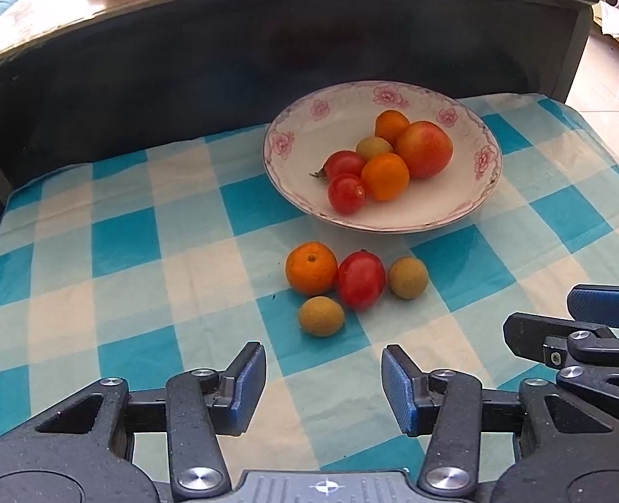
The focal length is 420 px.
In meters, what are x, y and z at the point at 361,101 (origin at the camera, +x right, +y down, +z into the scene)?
(0.047, -0.138, 0.366)

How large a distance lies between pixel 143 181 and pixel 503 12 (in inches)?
14.49

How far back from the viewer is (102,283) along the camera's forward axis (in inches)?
10.96

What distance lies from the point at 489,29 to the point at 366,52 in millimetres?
128

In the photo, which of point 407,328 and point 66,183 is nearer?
point 407,328

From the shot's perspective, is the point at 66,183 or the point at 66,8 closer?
the point at 66,8

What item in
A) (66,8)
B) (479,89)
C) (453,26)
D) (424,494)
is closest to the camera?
(424,494)

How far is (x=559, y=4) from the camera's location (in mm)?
311

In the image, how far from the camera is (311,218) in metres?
0.311

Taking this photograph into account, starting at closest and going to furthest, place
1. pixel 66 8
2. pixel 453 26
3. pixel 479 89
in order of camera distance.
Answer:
pixel 66 8, pixel 453 26, pixel 479 89

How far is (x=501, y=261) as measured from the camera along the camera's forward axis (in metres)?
0.275

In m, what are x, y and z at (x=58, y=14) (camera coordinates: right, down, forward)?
(-0.213, -0.199, 0.266)

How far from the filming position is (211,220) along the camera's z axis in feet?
1.029

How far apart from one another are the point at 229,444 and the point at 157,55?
28.9 centimetres

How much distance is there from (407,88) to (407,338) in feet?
0.764

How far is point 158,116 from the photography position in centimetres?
34.5

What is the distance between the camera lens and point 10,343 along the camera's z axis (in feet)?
0.797

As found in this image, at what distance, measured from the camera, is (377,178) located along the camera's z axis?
290 mm

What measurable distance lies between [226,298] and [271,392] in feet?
0.236

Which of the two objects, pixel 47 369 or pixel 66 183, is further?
pixel 66 183

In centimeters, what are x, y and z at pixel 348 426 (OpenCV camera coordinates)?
(2.1, 9.7, 21.8)

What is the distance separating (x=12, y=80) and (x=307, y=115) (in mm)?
266

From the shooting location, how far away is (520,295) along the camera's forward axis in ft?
0.845
